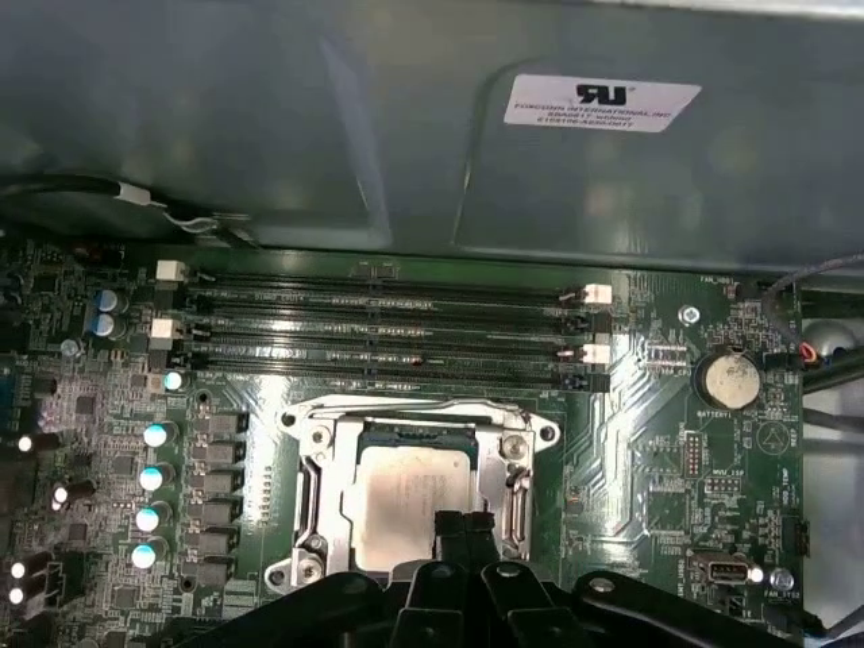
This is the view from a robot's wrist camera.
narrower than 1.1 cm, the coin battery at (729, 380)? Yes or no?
no
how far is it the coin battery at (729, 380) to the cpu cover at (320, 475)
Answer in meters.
Looks like 0.151 m.
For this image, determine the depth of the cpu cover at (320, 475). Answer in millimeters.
Approximately 188 mm.
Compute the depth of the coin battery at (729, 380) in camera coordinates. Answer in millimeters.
The coin battery at (729, 380) sits about 193 mm away.
